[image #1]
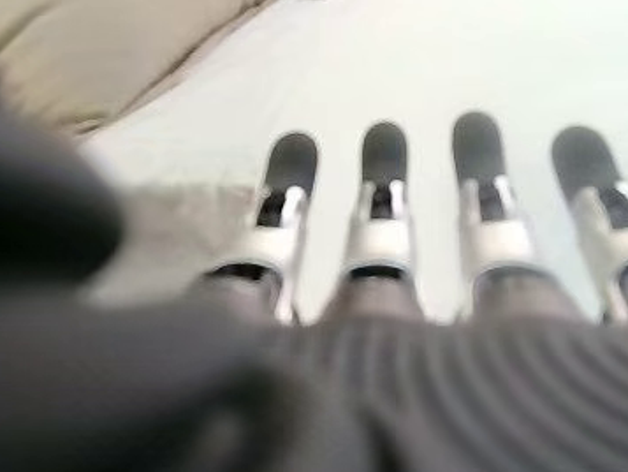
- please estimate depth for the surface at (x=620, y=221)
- 9.8 cm
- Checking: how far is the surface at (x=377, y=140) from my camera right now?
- 13.9 cm
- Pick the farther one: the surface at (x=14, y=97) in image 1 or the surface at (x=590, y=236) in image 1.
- the surface at (x=14, y=97) in image 1
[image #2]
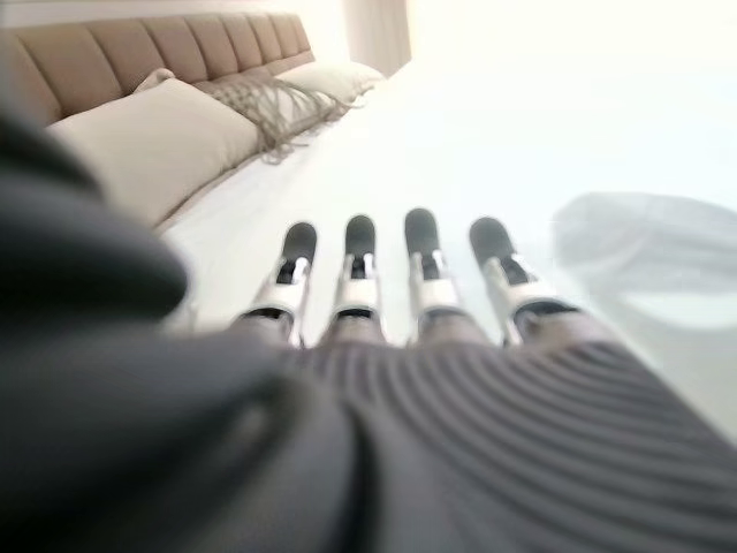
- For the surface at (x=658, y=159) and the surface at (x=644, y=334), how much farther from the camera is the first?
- 12.9 cm
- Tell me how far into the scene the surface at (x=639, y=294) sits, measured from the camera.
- 23.5 cm
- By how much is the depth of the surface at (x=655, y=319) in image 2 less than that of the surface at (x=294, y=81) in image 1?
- 30.2 cm
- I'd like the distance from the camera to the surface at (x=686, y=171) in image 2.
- 32.1 cm
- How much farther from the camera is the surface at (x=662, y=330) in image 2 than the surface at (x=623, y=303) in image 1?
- 13.1 cm
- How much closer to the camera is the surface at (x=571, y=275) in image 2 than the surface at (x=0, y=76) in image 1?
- 41.9 cm
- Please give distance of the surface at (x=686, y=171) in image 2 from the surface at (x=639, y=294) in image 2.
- 18.3 cm
